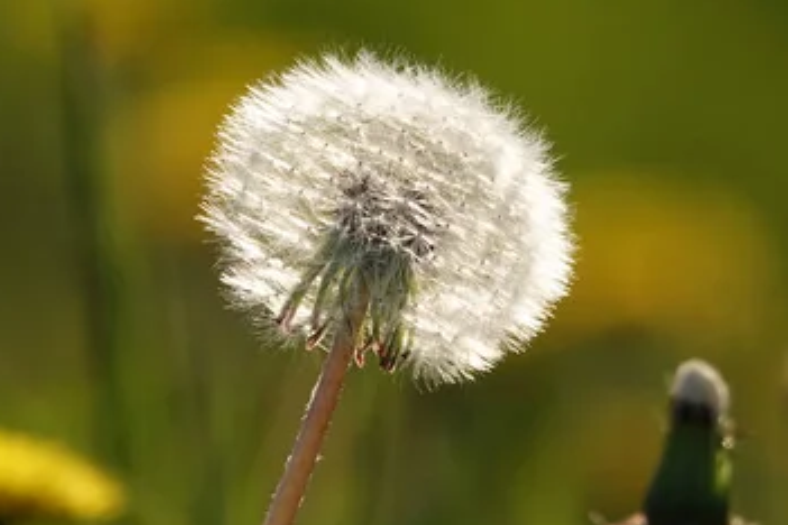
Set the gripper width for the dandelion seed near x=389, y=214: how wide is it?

A gripper closing on the dandelion seed near x=389, y=214 needs an opening of about 0.043 m.

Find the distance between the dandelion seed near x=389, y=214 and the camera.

The distance between the lens and the dandelion seed near x=389, y=214 is 0.469 m.

